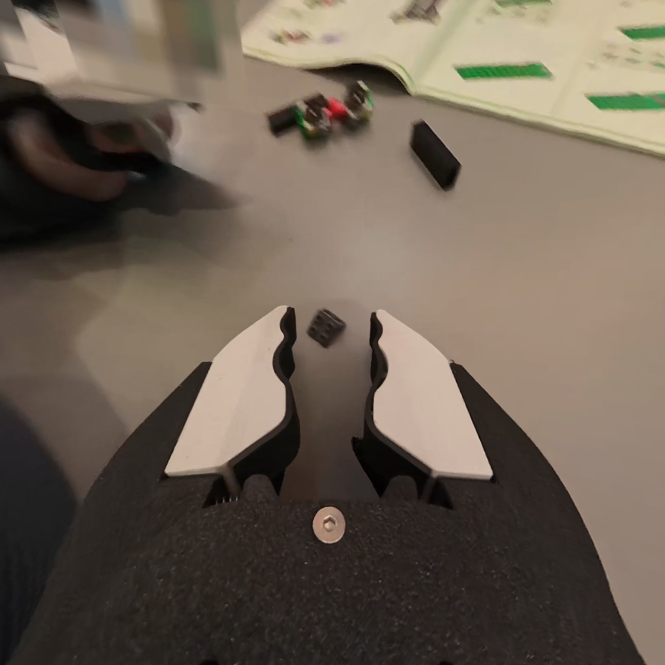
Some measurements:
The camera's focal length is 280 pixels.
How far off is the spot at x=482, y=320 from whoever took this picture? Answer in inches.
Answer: I'd say 6.1 inches.
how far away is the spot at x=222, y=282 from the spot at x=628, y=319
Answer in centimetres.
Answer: About 23.2 centimetres.
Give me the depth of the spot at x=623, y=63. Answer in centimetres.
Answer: That's 20.0 centimetres.
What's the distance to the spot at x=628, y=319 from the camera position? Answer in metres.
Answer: Roughly 0.146 metres.
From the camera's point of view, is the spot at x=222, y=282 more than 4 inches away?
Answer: Yes
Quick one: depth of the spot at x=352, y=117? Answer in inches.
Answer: Approximately 8.0 inches.
